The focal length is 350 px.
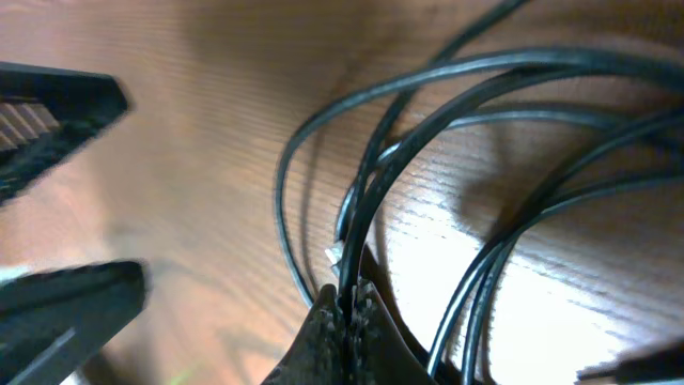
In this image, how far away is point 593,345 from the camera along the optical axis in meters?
0.10

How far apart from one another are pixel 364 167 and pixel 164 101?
175 mm

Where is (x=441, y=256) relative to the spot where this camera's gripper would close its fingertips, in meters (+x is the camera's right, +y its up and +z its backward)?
(0.038, 0.011, -0.032)

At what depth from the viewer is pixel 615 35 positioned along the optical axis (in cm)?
8.8

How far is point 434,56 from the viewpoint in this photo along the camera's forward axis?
11.8 centimetres

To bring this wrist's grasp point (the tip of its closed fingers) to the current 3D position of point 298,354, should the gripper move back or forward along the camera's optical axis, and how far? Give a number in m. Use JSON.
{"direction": "back", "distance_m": 0.032}

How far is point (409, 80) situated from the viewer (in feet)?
0.40

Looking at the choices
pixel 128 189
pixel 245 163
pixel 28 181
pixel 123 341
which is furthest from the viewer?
pixel 123 341

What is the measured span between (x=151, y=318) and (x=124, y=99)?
24.3cm

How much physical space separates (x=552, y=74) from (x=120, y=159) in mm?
329

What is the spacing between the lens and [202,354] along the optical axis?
257mm

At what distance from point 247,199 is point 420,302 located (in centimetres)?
11.0

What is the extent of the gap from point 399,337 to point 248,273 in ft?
0.50

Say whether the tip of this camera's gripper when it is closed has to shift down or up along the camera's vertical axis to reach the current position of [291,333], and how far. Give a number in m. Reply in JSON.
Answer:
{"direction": "down", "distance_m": 0.042}

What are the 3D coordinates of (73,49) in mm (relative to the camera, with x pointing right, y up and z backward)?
(-265, 141, -342)

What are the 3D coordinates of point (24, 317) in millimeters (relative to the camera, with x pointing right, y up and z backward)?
(-61, -24, -66)

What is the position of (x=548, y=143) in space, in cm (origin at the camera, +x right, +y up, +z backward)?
(6.1, 1.4, -10.0)

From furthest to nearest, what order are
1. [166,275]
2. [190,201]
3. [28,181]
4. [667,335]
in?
[166,275] > [190,201] > [28,181] > [667,335]

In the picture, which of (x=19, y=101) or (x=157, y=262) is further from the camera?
(x=157, y=262)

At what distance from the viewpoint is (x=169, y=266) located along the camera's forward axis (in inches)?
10.73

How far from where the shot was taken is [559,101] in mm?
97

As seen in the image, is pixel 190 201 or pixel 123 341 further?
pixel 123 341

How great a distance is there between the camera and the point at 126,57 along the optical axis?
0.880 ft

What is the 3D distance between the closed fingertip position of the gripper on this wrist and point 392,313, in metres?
0.06

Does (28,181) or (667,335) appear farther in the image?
(28,181)

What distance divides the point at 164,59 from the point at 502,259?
236 millimetres

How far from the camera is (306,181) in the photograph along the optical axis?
0.17 meters
